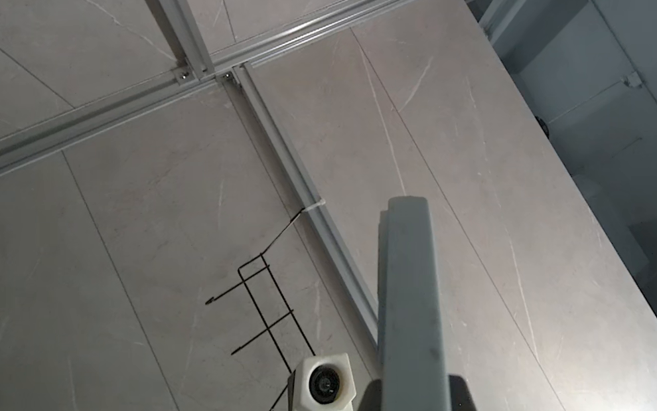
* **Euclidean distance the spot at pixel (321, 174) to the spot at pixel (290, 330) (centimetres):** 24.1
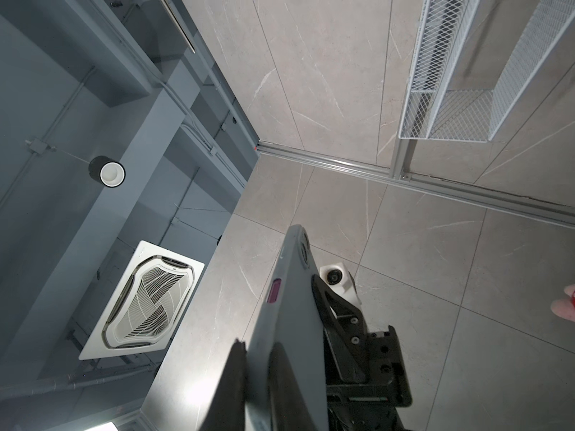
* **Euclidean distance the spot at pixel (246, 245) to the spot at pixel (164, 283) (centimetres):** 167.2
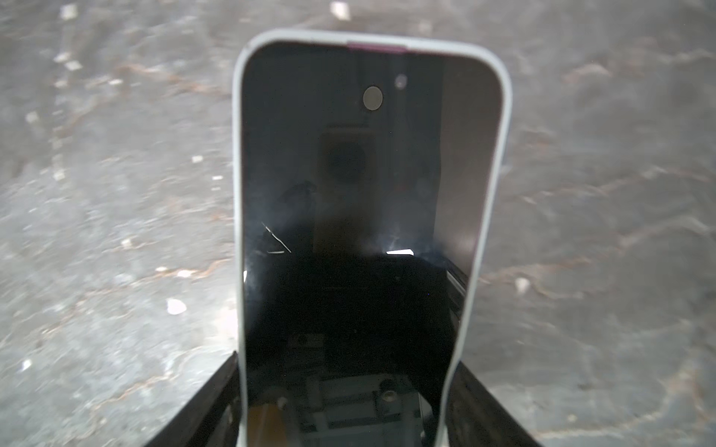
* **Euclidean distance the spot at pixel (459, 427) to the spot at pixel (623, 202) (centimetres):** 9.9
